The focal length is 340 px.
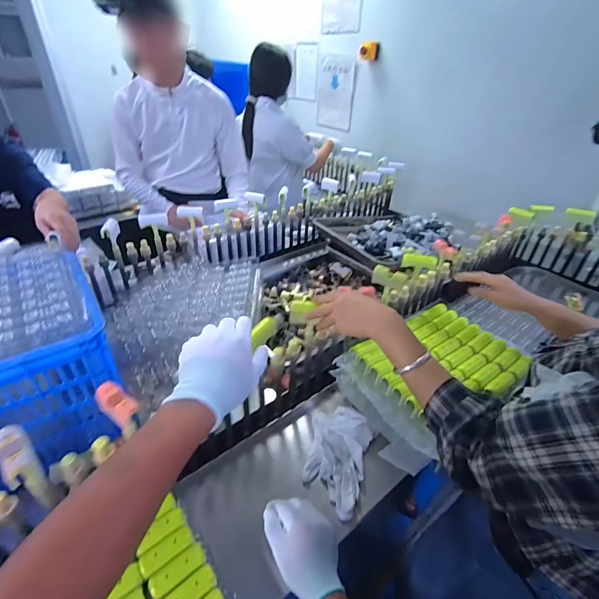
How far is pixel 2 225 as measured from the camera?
47.53 inches

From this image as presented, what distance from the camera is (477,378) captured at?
2.341ft

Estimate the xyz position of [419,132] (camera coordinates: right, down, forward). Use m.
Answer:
(0.696, -0.968, 1.980)

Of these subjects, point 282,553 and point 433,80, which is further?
point 433,80

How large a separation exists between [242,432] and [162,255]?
2.084ft

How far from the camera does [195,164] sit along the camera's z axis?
141.3 cm

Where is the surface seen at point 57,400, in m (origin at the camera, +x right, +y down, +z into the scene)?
(-0.421, 0.176, 0.597)

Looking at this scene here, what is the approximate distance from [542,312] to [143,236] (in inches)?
40.49

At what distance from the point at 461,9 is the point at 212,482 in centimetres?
220.4

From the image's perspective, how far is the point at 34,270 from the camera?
2.180ft

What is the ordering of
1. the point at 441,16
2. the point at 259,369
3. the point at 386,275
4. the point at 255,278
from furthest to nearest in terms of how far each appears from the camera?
the point at 441,16 > the point at 255,278 > the point at 386,275 > the point at 259,369

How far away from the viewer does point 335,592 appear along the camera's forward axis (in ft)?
1.59

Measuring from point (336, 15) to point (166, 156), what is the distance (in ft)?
4.84

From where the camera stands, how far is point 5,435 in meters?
0.41

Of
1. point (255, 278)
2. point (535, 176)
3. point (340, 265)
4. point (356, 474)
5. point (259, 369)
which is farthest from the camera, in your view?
point (535, 176)

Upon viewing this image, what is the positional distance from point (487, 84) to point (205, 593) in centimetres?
212.7

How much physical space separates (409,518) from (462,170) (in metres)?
1.70

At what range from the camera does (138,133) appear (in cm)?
133.3

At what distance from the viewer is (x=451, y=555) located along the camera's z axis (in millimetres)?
676

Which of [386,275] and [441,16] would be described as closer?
[386,275]

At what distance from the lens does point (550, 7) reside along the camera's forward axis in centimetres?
136.8

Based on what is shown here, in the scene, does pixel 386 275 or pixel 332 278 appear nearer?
pixel 386 275

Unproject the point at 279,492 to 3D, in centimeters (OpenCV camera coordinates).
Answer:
(-3.6, 35.3, 62.5)
